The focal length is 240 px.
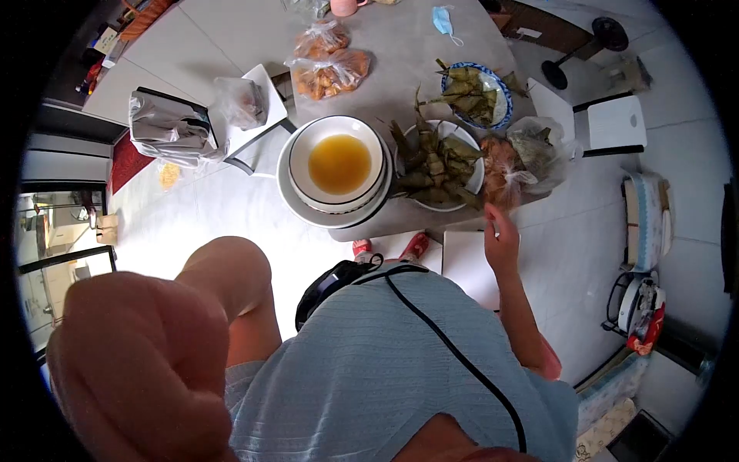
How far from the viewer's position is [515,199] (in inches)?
23.16

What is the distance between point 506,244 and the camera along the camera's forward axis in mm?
386

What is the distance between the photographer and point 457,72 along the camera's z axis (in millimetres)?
535

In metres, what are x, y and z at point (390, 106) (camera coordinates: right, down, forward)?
(0.031, -0.366, 0.592)

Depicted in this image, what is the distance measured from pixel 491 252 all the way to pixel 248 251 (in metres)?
0.381

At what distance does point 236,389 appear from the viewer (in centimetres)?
14.6

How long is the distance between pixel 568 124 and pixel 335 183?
1.619 m

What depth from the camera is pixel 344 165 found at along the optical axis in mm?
469

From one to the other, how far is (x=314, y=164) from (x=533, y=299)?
177.1 cm

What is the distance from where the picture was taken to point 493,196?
57.5cm

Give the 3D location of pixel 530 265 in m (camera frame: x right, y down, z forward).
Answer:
(1.100, 0.201, 1.474)

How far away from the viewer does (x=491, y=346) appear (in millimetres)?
244

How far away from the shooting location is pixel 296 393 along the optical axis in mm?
166

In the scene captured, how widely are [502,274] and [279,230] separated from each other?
1335 millimetres

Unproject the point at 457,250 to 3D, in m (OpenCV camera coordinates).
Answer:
(0.343, 0.053, 0.994)

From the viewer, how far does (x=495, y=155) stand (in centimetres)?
56.7
